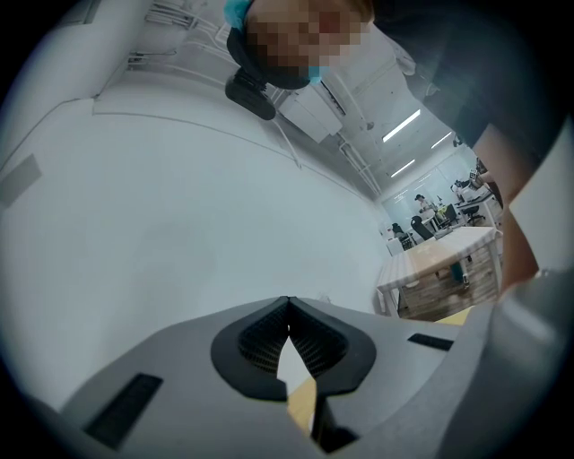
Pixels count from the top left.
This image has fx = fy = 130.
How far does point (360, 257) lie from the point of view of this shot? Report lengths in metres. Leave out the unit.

1.25

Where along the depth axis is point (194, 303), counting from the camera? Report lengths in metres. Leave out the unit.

0.30

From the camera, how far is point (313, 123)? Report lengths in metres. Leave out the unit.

1.65

